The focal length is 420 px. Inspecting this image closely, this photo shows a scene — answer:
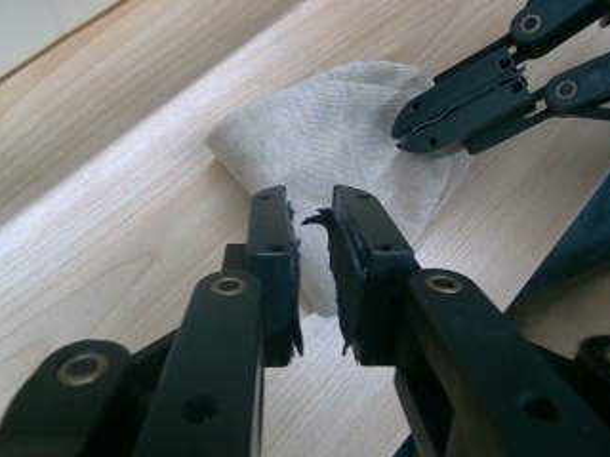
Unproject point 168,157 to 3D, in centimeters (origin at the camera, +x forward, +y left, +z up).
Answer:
(16.3, 5.5, 2.9)

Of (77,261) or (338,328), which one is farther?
(338,328)

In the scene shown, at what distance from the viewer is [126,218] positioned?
0.155 metres

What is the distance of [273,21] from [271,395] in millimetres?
160

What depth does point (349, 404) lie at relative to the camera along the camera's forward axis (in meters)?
0.168

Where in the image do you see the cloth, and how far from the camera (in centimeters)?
(334, 124), 15.3 centimeters

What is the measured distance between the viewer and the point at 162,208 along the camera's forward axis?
0.159 m

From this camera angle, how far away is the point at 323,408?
164 mm

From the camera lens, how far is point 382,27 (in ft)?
0.662

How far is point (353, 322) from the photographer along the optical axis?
0.081 metres

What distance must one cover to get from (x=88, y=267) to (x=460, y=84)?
14.1 cm

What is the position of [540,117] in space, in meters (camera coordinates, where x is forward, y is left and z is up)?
(0.122, -0.067, 0.032)

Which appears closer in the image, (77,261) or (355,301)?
(355,301)

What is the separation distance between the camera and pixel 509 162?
209 millimetres

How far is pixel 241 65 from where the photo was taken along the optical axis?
0.583ft

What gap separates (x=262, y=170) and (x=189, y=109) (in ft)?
0.169

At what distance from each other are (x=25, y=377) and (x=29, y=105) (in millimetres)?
100

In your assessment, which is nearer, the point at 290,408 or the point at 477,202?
the point at 290,408
